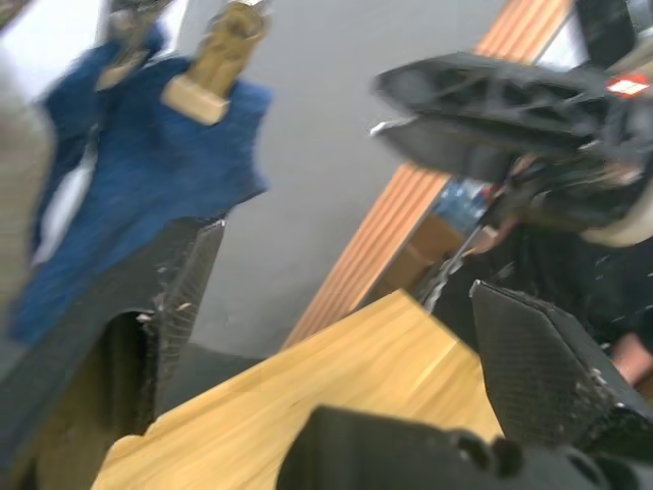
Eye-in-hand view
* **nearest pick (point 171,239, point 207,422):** point 171,239
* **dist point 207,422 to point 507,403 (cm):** 25.5
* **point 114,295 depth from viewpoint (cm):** 6.4
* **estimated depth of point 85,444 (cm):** 6.4
